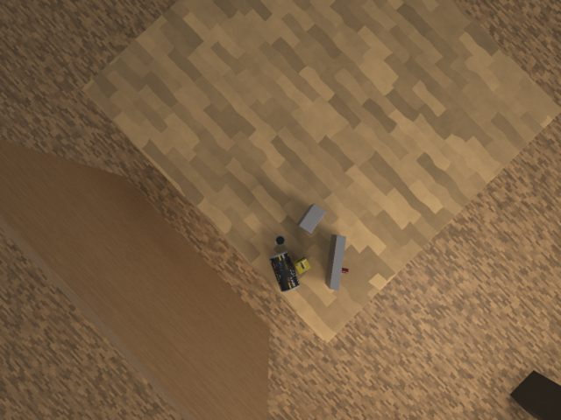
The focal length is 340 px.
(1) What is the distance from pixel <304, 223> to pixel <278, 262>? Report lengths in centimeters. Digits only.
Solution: 16.3
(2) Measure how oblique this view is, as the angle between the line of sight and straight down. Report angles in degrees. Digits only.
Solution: 2
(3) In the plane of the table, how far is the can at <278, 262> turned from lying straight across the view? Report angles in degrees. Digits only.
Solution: 70
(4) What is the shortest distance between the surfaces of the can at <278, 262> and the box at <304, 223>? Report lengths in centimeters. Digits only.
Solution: 8.8
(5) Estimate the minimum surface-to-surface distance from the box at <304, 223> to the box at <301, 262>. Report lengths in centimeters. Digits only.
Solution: 8.0
